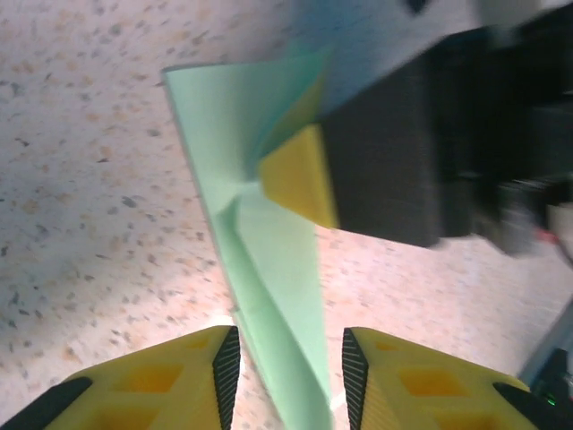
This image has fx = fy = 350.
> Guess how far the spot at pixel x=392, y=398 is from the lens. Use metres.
It's about 0.056 m away.
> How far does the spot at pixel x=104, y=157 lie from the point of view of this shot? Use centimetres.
Looks like 11.5 cm.
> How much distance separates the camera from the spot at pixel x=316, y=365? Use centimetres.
Estimated at 17.8 cm.
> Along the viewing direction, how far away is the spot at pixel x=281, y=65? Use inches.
6.3 in, roughly.
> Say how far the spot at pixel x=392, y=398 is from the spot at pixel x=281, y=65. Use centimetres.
Around 14.4 cm.
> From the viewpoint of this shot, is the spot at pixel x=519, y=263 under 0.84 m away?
Yes
